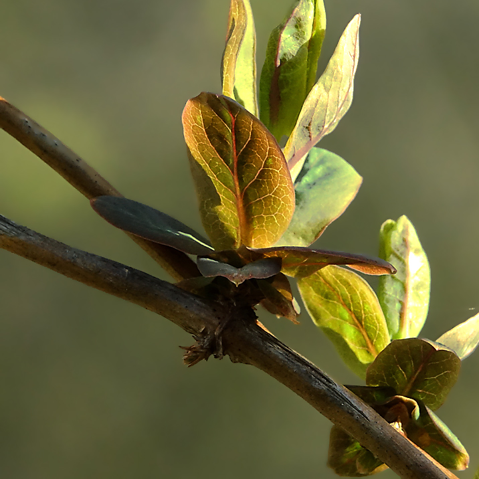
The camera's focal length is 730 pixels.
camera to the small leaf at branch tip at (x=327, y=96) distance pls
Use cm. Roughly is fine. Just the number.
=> 9
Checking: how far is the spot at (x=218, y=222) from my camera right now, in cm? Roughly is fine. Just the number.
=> 9
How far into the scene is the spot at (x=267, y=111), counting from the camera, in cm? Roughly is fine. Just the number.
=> 10
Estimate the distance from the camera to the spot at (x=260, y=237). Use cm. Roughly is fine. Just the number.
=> 9
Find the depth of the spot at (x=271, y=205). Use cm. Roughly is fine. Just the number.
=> 9
